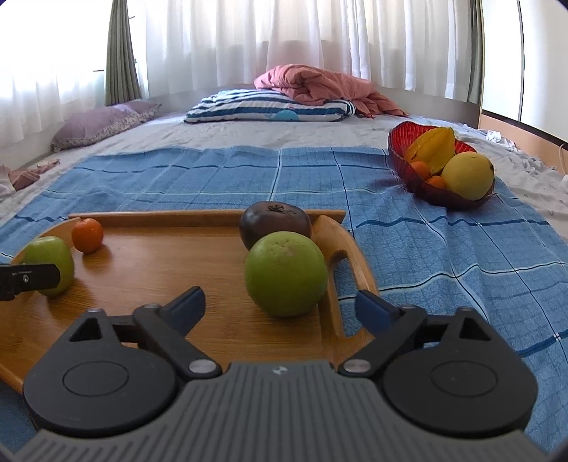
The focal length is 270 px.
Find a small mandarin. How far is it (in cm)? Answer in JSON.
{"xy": [87, 235], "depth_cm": 23.9}
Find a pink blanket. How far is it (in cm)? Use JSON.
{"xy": [319, 85], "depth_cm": 94.3}
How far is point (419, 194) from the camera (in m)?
0.37
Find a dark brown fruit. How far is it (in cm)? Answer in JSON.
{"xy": [275, 221], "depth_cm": 22.5}
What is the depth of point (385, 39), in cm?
118.4
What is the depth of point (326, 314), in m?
0.18
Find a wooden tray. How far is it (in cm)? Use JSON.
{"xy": [159, 270], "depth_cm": 23.1}
